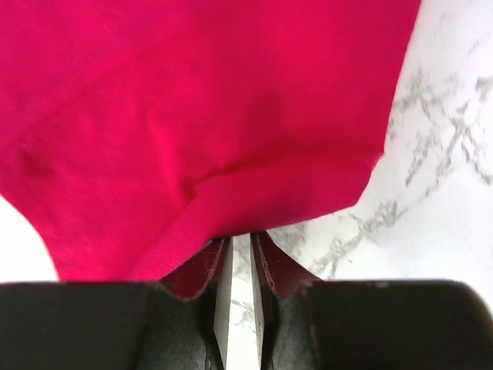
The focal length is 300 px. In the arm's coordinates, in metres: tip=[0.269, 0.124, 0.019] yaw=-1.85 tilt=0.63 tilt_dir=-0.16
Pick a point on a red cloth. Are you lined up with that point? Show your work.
Red cloth: at (170, 125)
Spot straight below the gripper: (241, 225)
Error right in the image ≈ -0.033 m
Error up in the image ≈ 0.050 m
Image right, in the arm's axes = (cos(yaw), sin(yaw)) = (cos(-1.85), sin(-1.85)) = (-0.276, -0.961)
Image up, in the arm's axes = (-sin(yaw), cos(yaw)) = (0.961, -0.276)
Move = error right × image right + error up × image up = -0.033 × (-0.276, -0.961) + 0.050 × (0.961, -0.276) = (0.057, 0.018) m
Target = tip + move = (0.269, 0.124) + (0.057, 0.018) = (0.326, 0.142) m
Length of the move = √(0.057² + 0.018²) = 0.060 m
Lined up (within 0.02 m)? 0.060 ≥ 0.02, so no
